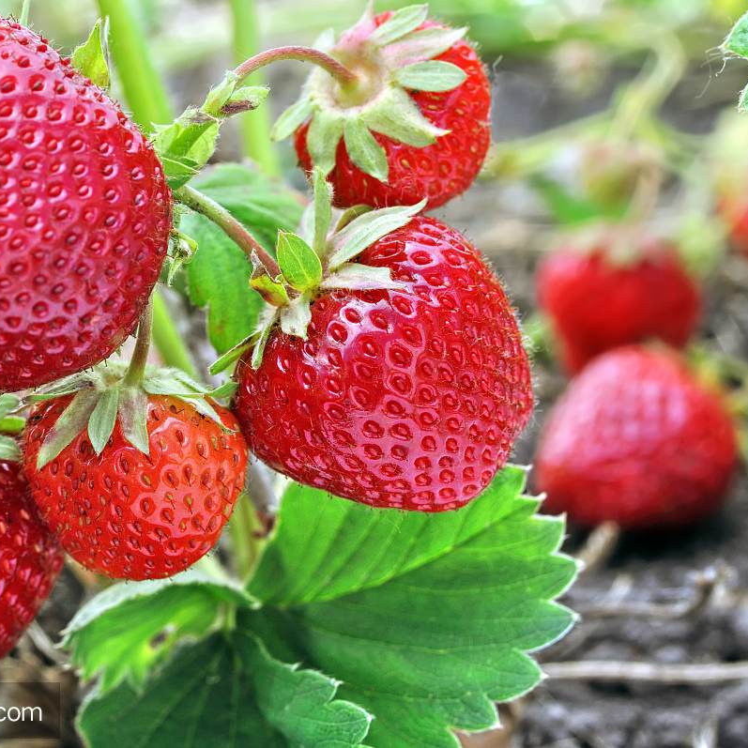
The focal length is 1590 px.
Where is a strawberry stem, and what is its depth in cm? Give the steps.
Location: (300, 56)
Edge pixels: (236, 68), (358, 77)
Apparent span = sqrt((358 - 236)**2 + (77 - 68)**2) = 122 px
Real span ~ 1.4 cm
Distance = focal length * real span / apparent span = 1590 * 1.4 / 122 = 18.2 cm
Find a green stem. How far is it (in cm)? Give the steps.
Location: (227, 225)
Edge pixels: (180, 187), (281, 271)
Apparent span = sqrt((281 - 180)**2 + (271 - 187)**2) = 131 px
Real span ~ 1.4 cm
Distance = focal length * real span / apparent span = 1590 * 1.4 / 131 = 17.0 cm
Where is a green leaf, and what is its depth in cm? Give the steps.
Location: (142, 623)
Edge pixels: (72, 654), (235, 585)
Apparent span = sqrt((235 - 72)**2 + (654 - 585)**2) = 177 px
Real span ~ 2.4 cm
Distance = focal length * real span / apparent span = 1590 * 2.4 / 177 = 21.6 cm
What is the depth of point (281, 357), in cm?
17.5
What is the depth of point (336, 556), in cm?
21.6
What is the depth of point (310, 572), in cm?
21.7
